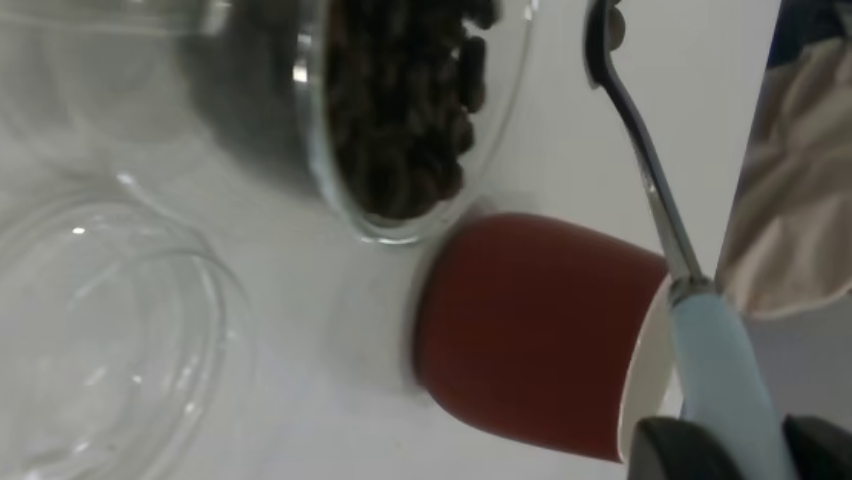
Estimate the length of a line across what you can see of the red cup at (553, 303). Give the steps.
Physical size ~ 8.8 cm
Edges: (519, 439), (574, 225)
Size in pixels = sqrt((574 - 519)**2 + (439 - 225)**2) = 221 px
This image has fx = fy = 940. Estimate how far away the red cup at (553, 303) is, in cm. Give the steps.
Distance from the camera = focal length * physical size / size in pixels = 940 * 8.8 / 221 = 37.4 cm
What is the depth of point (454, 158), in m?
0.204
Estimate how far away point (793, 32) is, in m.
1.079
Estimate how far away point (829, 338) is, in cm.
117.7
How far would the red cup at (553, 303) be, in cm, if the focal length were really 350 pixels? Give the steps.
Distance from the camera = focal length * physical size / size in pixels = 350 * 8.8 / 221 = 13.9 cm
